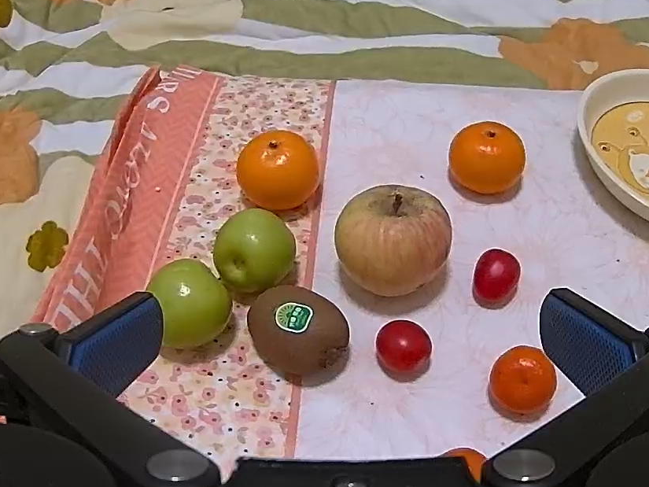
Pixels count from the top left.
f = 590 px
Seen from the reverse side of a transparent slide of this photo, which side of the apple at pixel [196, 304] is the kiwi on: left or right? -> left
Would choosing the kiwi be an error if the request was for whichever of the kiwi and the apple is further left in the image? -> yes
